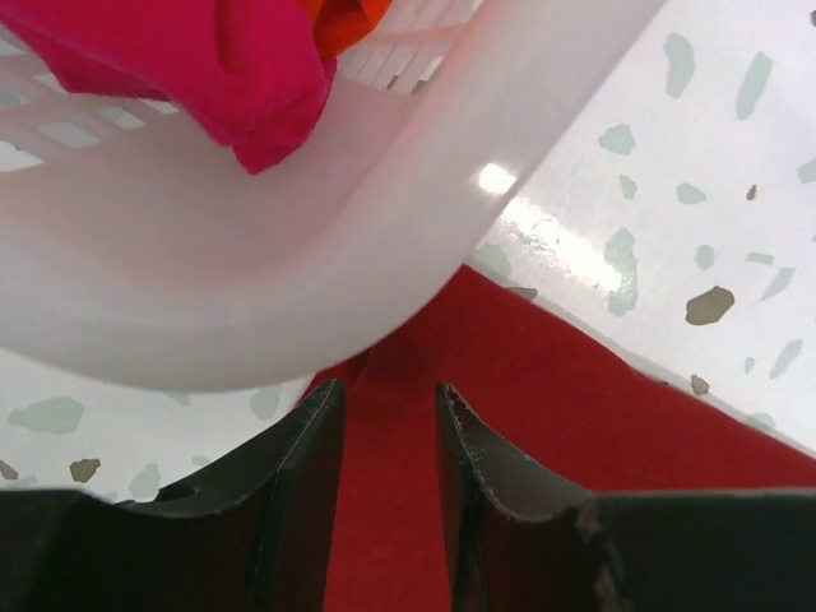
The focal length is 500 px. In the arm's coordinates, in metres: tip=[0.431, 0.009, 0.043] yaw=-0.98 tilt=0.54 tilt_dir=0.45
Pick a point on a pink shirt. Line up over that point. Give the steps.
Pink shirt: at (166, 51)
Going straight down, the gripper lands at: (385, 358)
Gap right in the image ≈ -0.034 m
Gap up in the image ≈ 0.082 m
Image right, in the arm's axes = (cos(yaw), sin(yaw)) = (cos(-0.98), sin(-0.98)) = (0.557, -0.830)
Image up, in the arm's axes = (-sin(yaw), cos(yaw)) = (0.830, 0.557)
Move = gap right * image right + gap up * image up = -0.034 * (0.557, -0.830) + 0.082 * (0.830, 0.557) = (0.049, 0.074) m
New position = tip + move = (0.431, 0.009) + (0.049, 0.074) = (0.480, 0.083) m
Distance to move = sqrt(0.049^2 + 0.074^2) = 0.089 m
Lined up to begin with (within 0.02 m)? 0.089 >= 0.02, so no
